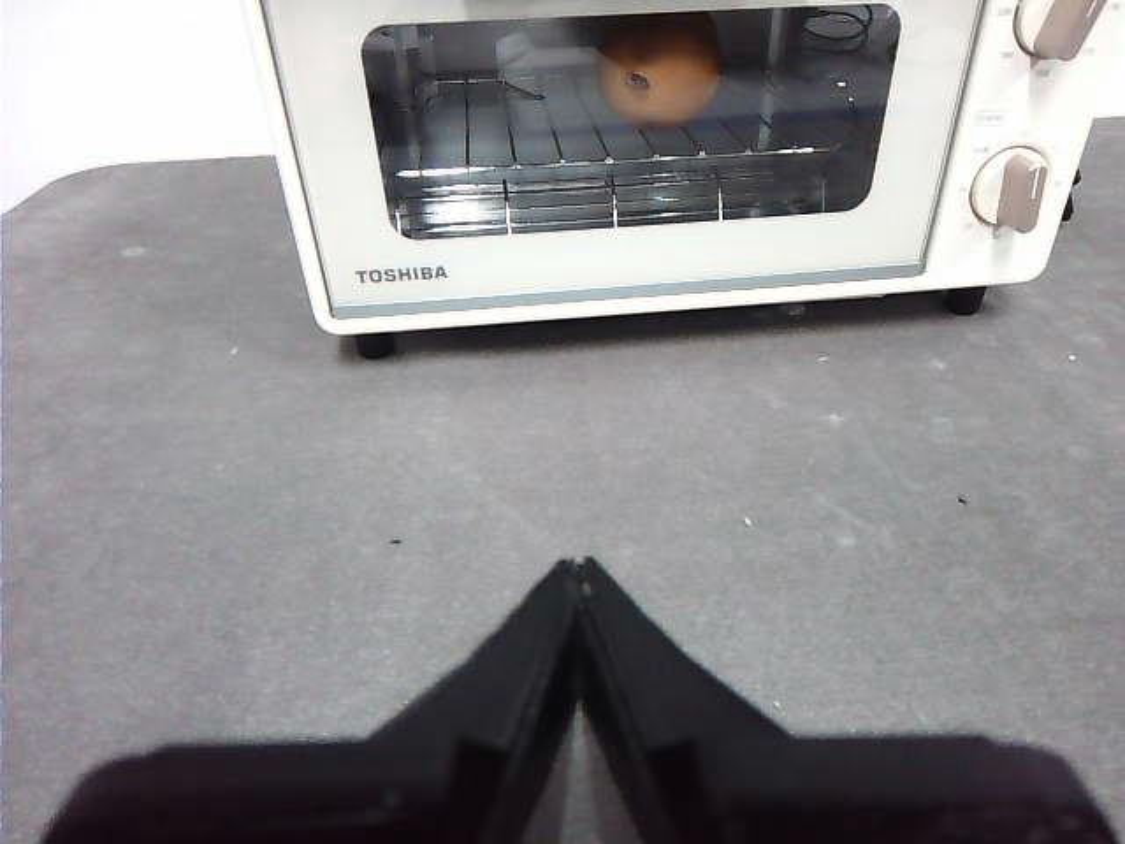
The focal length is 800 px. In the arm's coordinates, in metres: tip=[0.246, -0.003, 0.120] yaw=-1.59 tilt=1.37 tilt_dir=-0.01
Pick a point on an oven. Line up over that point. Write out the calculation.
Oven: pixel (354, 211)
Where the gripper would land: below the picture
Gap right in the picture ≈ -0.098 m
Gap up in the picture ≈ 0.256 m
Picture right, in the arm's axes = (cos(yaw), sin(yaw)) = (cos(-1.59), sin(-1.59)) = (-0.019, -1.000)
Picture up, in the arm's axes = (-sin(yaw), cos(yaw)) = (1.000, -0.019)
Move = gap right × picture right + gap up × picture up = -0.098 × (-0.019, -1.000) + 0.256 × (1.000, -0.019) = (0.258, 0.093) m
Target = tip + move = (0.246, -0.003) + (0.258, 0.093) = (0.504, 0.090) m
Length of the move = √(0.258² + 0.093²) = 0.274 m
Lined up already (within 0.02 m)? 0.274 ≥ 0.02, so no
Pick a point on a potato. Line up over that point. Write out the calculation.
Potato: pixel (660, 74)
Where the gripper would land: below the picture
Gap right in the picture ≈ 0.036 m
Gap up in the picture ≈ 0.281 m
Picture right, in the arm's axes = (cos(yaw), sin(yaw)) = (cos(-1.59), sin(-1.59)) = (-0.019, -1.000)
Picture up, in the arm's axes = (-sin(yaw), cos(yaw)) = (1.000, -0.019)
Move = gap right × picture right + gap up × picture up = 0.036 × (-0.019, -1.000) + 0.281 × (1.000, -0.019) = (0.280, -0.041) m
Target = tip + move = (0.246, -0.003) + (0.280, -0.041) = (0.526, -0.044) m
Length of the move = √(0.280² + (-0.041)²) = 0.283 m
Lined up already (within 0.02 m)? 0.283 ≥ 0.02, so no
